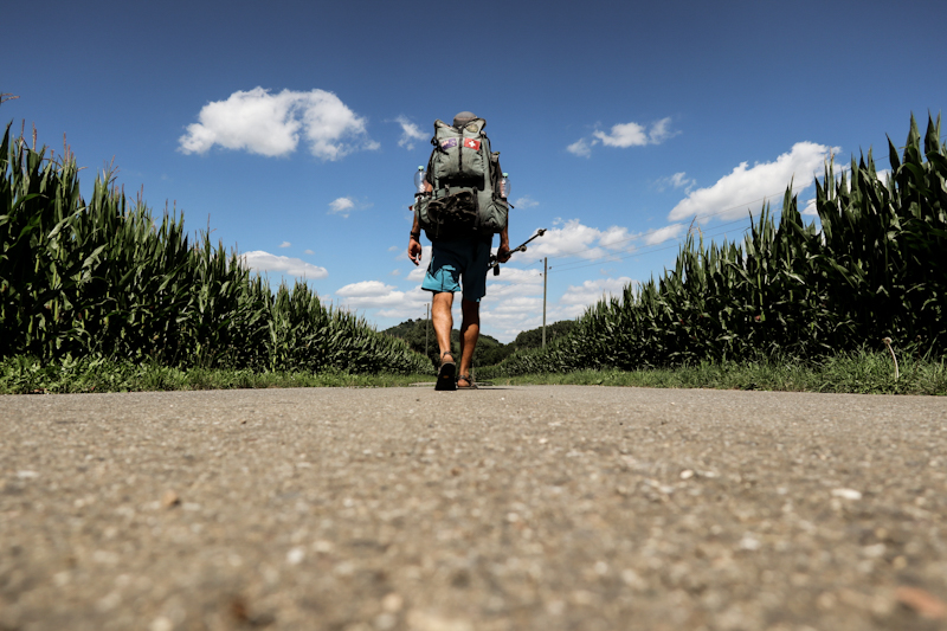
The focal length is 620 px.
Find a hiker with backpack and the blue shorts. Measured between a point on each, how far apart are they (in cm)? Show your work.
Hiker with backpack: at (459, 234), depth ≈ 394.7 cm
Blue shorts: at (458, 268), depth ≈ 396.8 cm
Gap in the image plane ≈ 20.9 cm
Depth gap = 396.8 − 394.7 = 2.1 cm
Distance = √(gap in the image plane² + depth gap²) = √(20.9² + 2.1²) = 21.0 cm
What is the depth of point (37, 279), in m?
3.868
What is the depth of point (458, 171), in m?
3.953
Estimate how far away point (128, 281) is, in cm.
454.4
